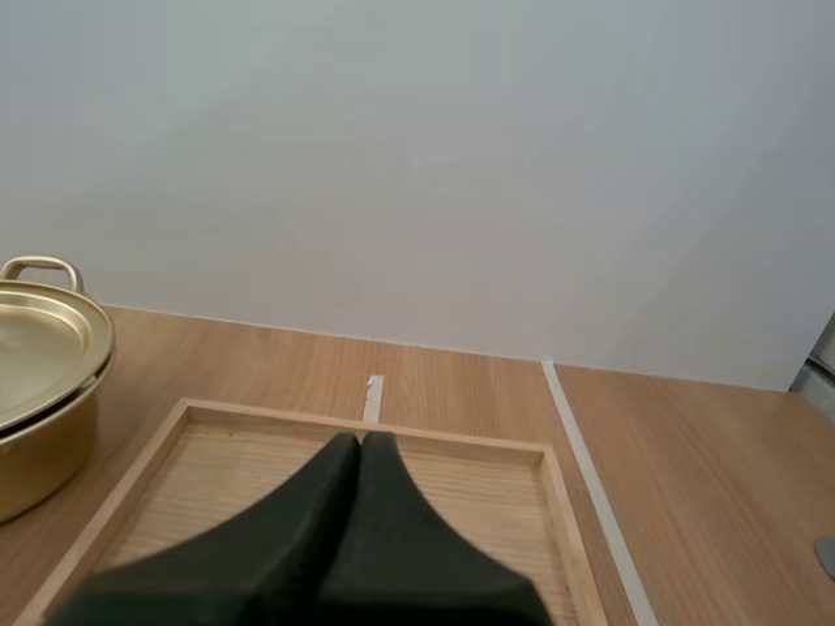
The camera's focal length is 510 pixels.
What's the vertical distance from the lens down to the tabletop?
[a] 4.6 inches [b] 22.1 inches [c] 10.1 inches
c
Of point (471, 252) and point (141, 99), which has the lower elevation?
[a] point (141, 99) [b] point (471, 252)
b
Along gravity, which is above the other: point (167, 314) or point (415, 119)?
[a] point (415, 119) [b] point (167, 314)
a
